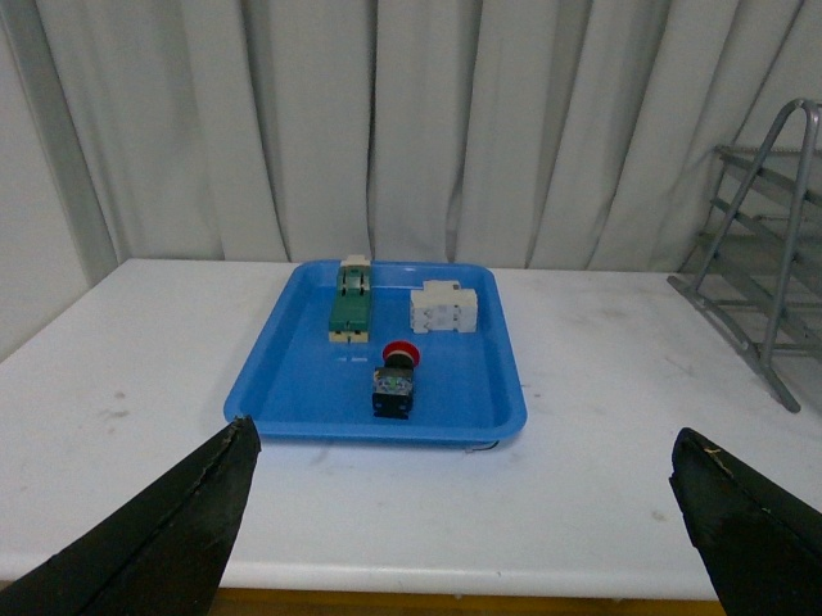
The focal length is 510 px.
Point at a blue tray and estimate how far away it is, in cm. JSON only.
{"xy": [303, 385], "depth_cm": 51.2}
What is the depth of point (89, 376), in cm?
52.2
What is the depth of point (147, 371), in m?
0.532
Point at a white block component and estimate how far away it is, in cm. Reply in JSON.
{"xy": [441, 304], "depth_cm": 58.6}
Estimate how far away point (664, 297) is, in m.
0.687
